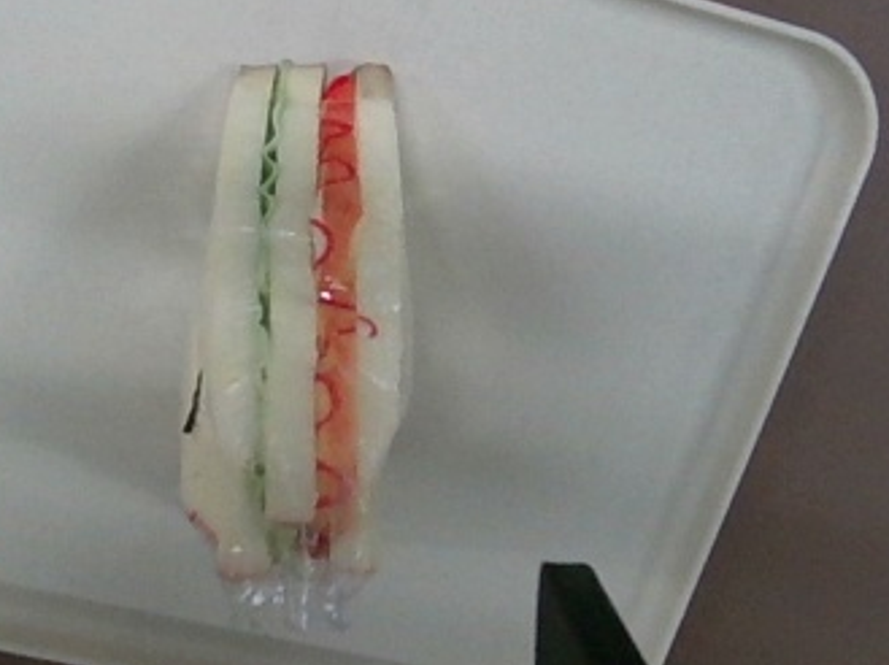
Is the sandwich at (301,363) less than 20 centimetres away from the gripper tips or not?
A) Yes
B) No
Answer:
A
